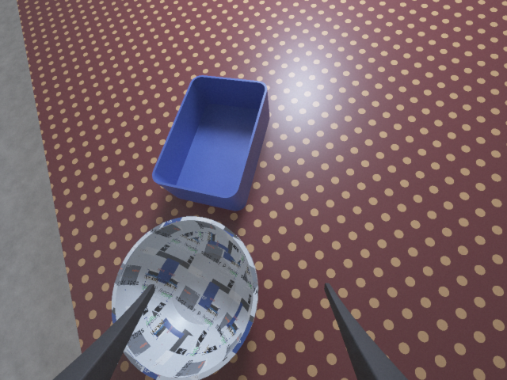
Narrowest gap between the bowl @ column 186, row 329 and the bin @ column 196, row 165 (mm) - 24 mm
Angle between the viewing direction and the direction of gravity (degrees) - 21 degrees
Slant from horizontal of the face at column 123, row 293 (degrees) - 86 degrees
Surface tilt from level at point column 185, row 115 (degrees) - 90 degrees
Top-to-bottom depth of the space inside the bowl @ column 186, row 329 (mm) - 53 mm
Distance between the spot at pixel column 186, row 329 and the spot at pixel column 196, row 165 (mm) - 186 mm
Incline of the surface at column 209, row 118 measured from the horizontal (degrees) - 0 degrees
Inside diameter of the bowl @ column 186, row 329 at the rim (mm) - 123 mm
